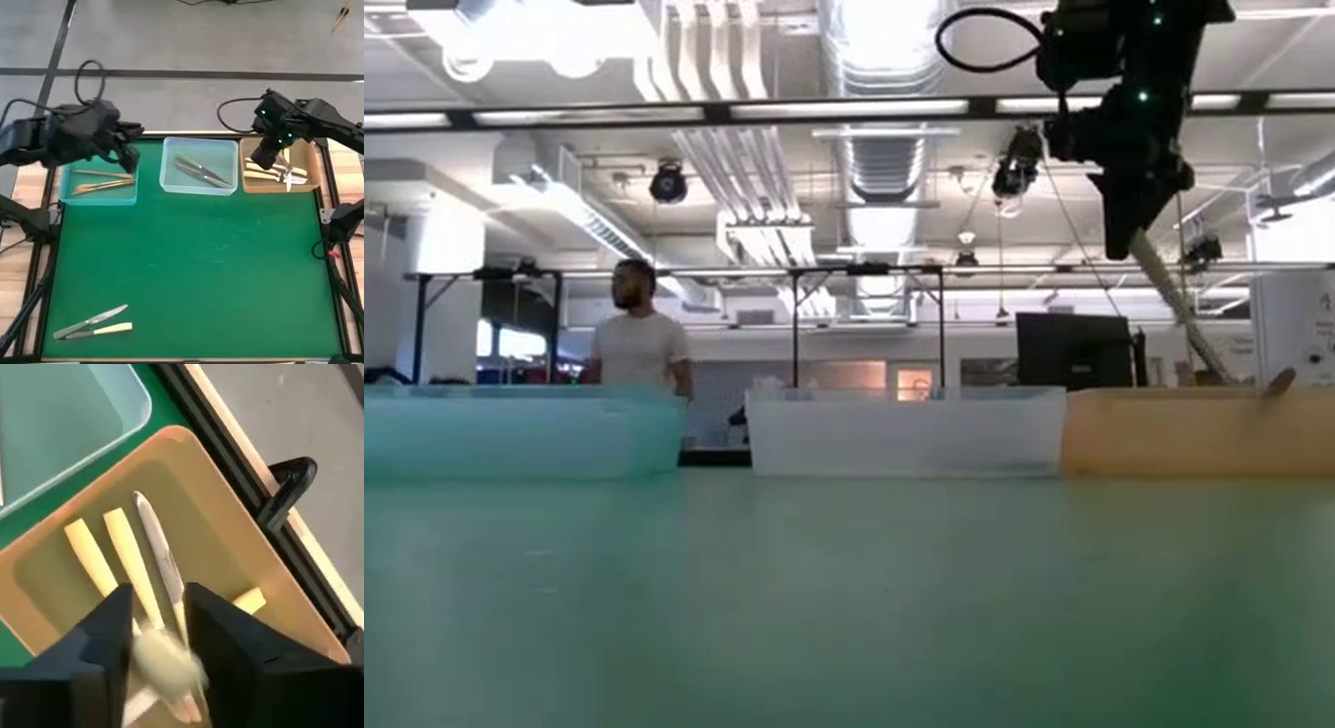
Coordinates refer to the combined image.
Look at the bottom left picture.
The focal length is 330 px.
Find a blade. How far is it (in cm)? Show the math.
Location: (160, 554)
Opposite edges: (140, 492), (180, 602)
Apparent span = √((180 - 140)² + (602 - 492)²) = 117 px
Physical span ≈ 10.6 cm
Distance from the camera = focal length × physical span / apparent span = 330 × 10.6 / 117 = 29.9 cm
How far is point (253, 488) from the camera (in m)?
0.311
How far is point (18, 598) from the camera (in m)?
0.281
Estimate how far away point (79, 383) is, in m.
0.291
